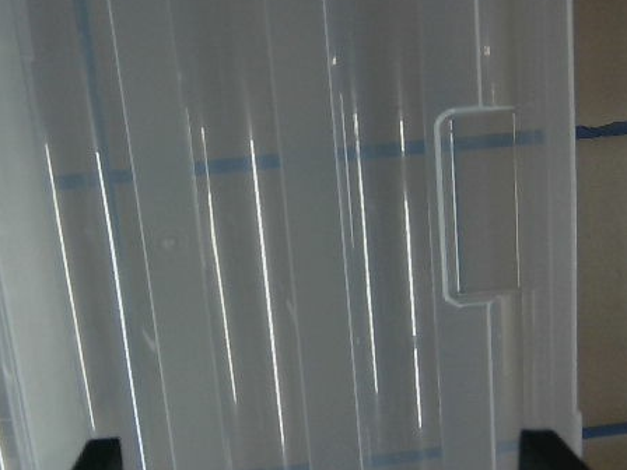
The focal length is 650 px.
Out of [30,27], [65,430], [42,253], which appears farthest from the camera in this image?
[65,430]

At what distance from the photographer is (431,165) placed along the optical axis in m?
0.467

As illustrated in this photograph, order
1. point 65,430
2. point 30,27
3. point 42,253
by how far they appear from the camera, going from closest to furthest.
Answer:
1. point 30,27
2. point 42,253
3. point 65,430

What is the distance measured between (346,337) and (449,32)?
9.07 inches

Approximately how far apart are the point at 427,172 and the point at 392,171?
0.026 meters

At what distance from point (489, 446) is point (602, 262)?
168mm

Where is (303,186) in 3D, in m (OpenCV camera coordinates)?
(-0.008, -0.034, 0.457)

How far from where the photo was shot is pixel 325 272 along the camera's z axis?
474 mm

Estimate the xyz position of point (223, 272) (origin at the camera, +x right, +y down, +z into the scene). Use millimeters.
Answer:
(-65, 27, 462)

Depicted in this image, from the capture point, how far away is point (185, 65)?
16.82 inches

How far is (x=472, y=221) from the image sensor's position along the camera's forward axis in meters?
0.480

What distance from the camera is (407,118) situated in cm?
45.7

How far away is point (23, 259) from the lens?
0.439 meters

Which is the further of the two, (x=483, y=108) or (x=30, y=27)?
(x=483, y=108)

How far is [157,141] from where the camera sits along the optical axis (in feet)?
1.430

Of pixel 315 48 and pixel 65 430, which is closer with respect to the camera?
pixel 315 48

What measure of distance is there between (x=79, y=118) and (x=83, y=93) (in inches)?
0.67

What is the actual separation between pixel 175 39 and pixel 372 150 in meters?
0.155

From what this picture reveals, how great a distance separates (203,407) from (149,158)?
7.45 inches

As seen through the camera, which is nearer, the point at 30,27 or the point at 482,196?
the point at 30,27

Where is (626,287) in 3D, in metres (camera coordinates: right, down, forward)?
(0.237, 0.040, 0.509)

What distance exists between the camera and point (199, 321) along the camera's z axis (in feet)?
1.535

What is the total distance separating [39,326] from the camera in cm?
45.1
